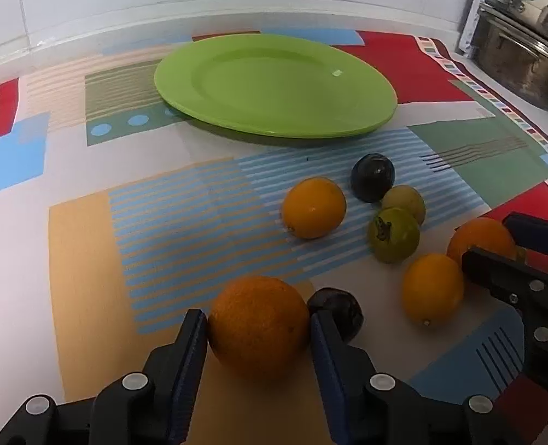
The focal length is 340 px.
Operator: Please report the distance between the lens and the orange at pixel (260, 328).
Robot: Approximately 103 mm
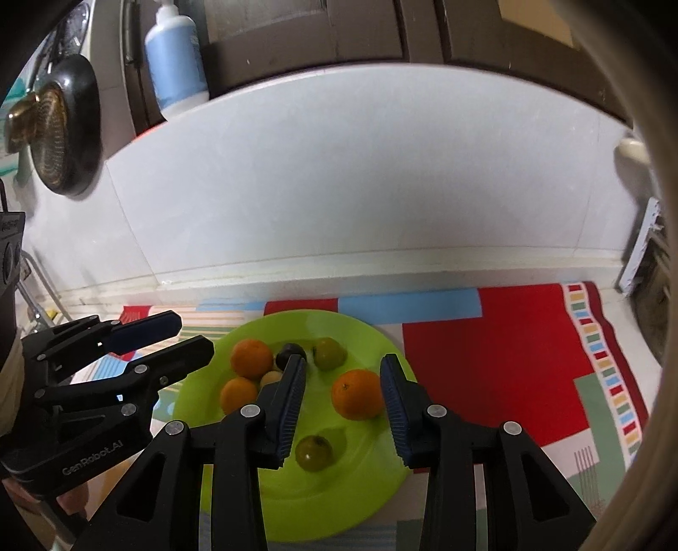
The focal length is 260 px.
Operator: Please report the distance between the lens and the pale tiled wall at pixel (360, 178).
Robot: Approximately 222 mm
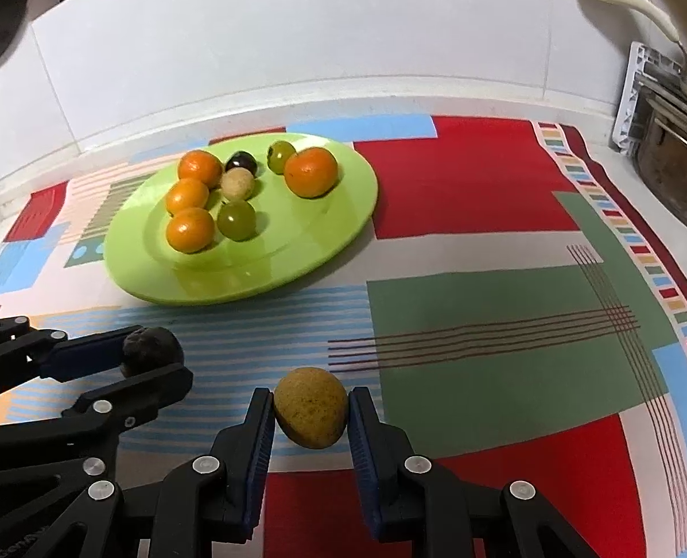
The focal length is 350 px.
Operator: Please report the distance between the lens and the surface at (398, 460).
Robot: Approximately 78 mm
